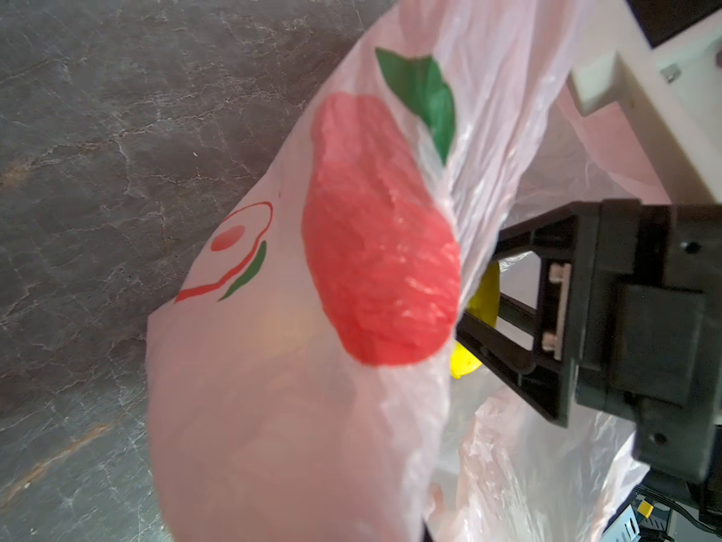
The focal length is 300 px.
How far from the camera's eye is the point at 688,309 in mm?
69

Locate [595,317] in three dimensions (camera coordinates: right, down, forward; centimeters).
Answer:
(7.2, 1.3, 8.9)

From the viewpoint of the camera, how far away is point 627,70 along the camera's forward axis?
0.09m

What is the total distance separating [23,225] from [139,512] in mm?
192

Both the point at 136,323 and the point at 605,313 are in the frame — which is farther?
the point at 136,323

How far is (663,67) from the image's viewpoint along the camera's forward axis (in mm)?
86

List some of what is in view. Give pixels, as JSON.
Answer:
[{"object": "elongated yellow-green fruit", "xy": [484, 296]}]

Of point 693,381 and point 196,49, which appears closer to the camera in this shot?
point 693,381

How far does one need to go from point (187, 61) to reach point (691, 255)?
1.116 ft

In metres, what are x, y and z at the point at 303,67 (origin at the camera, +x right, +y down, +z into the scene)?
(-0.055, -0.184, 0.298)

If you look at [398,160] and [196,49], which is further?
[196,49]

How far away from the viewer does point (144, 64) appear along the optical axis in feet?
0.83

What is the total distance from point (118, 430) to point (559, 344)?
264mm

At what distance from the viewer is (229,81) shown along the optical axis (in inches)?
10.75

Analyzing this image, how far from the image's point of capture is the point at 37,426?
200 millimetres

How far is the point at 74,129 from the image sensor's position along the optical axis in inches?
9.15

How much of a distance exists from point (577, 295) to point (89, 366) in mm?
279

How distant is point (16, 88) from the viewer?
22.6 centimetres
